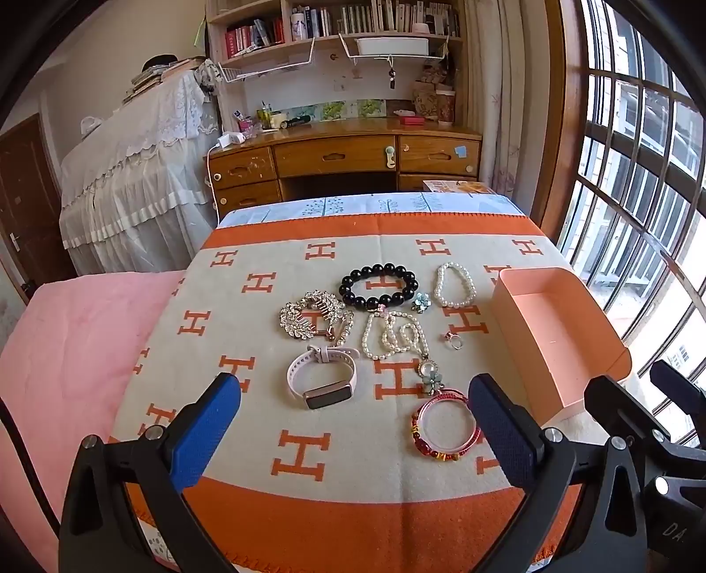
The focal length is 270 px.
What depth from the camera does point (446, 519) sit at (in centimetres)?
14.8

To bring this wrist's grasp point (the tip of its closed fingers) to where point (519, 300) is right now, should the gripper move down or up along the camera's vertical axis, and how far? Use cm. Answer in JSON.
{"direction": "up", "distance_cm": 3.3}

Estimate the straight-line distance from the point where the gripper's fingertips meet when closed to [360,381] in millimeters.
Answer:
128

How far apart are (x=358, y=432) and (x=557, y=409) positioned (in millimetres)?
172

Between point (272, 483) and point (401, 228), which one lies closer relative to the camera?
point (272, 483)

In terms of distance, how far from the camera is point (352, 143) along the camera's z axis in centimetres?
91.5

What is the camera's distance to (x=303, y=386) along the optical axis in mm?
251

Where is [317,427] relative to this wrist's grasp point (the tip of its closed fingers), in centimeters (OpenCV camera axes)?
(-3.0, 7.8, 8.9)

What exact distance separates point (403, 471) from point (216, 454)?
16.9 centimetres

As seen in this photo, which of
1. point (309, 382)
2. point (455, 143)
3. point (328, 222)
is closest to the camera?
point (309, 382)

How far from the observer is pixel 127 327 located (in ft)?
1.676

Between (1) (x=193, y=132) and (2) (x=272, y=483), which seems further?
(1) (x=193, y=132)

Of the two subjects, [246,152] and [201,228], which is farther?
[201,228]

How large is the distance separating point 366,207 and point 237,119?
3.813 feet

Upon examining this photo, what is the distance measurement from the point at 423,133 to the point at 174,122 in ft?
3.693

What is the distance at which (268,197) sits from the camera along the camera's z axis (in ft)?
3.592

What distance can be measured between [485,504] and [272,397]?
21.6 cm

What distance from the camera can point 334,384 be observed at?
0.743 ft

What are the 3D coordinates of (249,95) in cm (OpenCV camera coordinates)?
(-58.7, -116.4, 114.9)

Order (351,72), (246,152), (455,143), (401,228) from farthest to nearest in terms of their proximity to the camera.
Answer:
(351,72) > (246,152) > (455,143) > (401,228)

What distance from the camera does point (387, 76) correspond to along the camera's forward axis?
1069 millimetres

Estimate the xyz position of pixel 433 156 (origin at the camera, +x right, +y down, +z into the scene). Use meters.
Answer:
(0.318, -0.553, 0.913)

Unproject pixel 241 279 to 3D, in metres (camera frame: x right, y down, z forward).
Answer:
(-0.164, -0.030, 0.382)

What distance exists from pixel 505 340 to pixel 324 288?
0.757 feet

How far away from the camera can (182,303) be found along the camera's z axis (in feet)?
1.168

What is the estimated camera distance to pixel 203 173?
3.433 feet

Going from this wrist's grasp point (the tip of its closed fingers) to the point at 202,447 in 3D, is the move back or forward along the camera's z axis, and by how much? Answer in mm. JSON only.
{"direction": "back", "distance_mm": 59}
